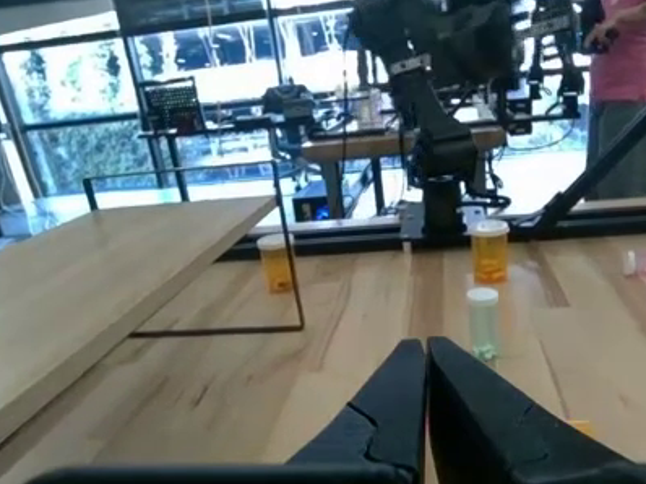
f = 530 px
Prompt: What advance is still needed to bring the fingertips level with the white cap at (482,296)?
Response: 346mm

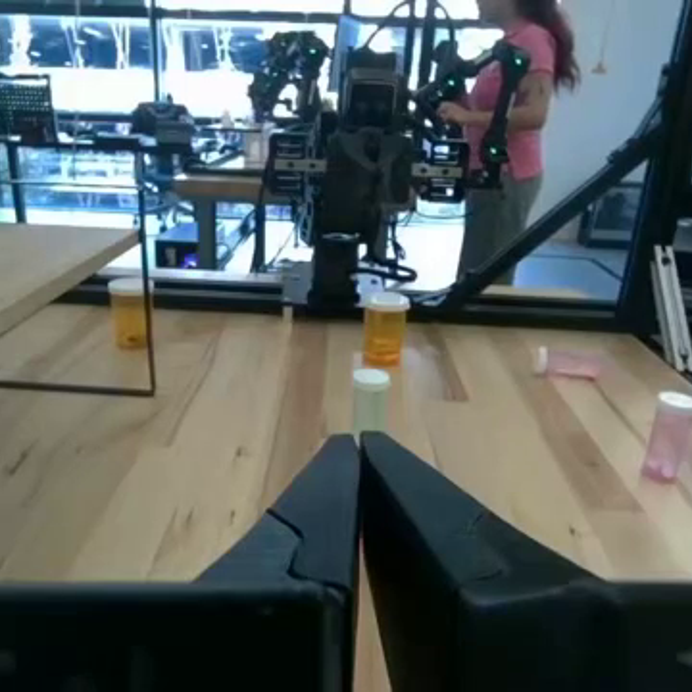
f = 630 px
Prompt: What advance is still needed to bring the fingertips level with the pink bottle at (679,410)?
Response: 294mm

